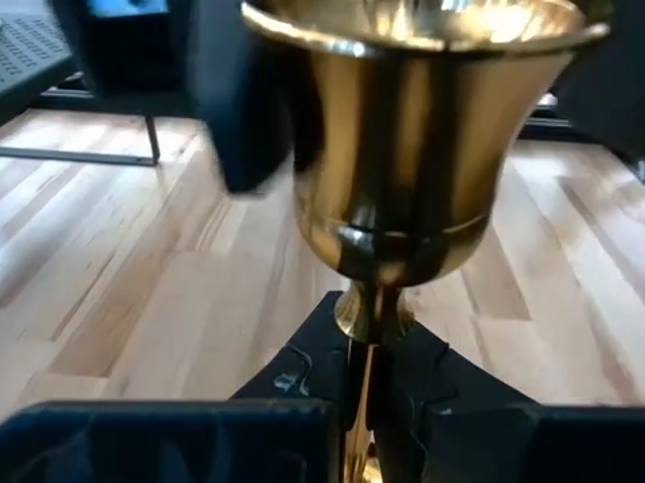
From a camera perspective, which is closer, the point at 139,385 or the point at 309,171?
the point at 309,171

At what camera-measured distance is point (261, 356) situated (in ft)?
0.870

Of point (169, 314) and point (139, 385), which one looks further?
point (169, 314)

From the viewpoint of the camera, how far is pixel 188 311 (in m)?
0.290

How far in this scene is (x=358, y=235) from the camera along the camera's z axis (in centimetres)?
6.5

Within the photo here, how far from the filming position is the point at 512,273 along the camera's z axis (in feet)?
1.109

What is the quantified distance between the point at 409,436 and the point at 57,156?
0.497m

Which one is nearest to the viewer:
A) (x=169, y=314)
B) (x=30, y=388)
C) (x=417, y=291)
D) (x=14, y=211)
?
(x=30, y=388)

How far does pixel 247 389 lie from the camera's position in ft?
0.203

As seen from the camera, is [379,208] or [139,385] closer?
[379,208]

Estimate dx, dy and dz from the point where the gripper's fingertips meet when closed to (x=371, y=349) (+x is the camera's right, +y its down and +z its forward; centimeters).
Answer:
(0.1, 0.0, -2.9)

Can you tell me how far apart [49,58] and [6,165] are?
21.6 centimetres

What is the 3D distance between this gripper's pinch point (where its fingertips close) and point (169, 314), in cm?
21.1

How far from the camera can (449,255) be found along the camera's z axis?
68 mm

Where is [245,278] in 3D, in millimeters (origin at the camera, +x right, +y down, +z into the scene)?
(-57, 27, 319)

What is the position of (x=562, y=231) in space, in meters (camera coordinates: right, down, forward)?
(0.211, -0.009, 0.386)

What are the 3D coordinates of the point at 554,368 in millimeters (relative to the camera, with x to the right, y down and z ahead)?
(143, 78, 269)

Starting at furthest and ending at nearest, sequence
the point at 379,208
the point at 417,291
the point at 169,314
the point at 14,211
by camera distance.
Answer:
the point at 14,211 > the point at 417,291 > the point at 169,314 > the point at 379,208

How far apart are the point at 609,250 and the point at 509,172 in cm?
13.5

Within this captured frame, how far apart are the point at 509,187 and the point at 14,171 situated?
0.496m

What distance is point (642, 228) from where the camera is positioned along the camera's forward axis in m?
0.397

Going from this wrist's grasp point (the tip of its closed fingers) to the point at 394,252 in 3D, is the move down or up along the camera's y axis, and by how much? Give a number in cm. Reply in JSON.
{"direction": "up", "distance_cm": 1.9}

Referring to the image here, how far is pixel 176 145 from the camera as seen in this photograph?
481 mm

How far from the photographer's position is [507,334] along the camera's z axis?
0.949 feet

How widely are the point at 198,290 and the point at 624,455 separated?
293 millimetres

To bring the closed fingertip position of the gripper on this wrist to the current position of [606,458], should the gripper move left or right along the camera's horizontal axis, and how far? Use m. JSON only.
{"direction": "right", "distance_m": 0.016}
